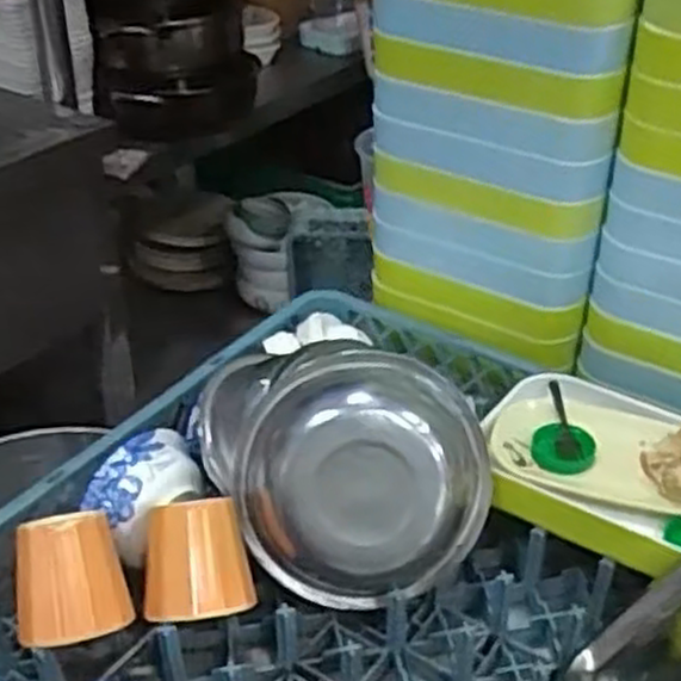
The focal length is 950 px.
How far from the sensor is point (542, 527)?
70.0 centimetres

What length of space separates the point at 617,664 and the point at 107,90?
1343 millimetres

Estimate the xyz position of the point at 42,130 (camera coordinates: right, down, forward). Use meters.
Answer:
(-0.419, -0.296, 1.385)

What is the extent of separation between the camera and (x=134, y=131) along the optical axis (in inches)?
67.64

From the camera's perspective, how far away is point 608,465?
2.438 ft

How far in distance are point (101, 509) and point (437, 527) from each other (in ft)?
0.779

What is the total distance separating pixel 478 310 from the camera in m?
0.884

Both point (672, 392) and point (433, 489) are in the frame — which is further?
point (672, 392)

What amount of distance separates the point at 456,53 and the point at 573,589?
0.433m

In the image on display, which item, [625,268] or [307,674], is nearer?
[307,674]

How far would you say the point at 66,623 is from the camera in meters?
0.633

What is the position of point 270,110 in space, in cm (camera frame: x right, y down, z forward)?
(-13.6, -45.4, 191.1)

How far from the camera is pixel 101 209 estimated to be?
166.2cm

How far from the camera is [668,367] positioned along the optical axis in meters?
0.816

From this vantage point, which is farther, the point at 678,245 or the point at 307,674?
the point at 678,245

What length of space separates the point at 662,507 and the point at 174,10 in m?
1.260

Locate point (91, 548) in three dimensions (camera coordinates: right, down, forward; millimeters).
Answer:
(-168, 141, 651)

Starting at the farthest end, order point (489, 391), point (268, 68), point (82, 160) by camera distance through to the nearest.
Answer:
point (268, 68) → point (82, 160) → point (489, 391)

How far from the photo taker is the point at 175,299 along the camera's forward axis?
220.1cm

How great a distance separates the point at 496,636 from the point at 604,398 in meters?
0.229

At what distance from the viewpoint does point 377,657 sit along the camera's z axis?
679mm

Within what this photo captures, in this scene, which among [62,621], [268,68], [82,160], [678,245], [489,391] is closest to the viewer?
[62,621]

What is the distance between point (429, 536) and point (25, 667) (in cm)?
30.4
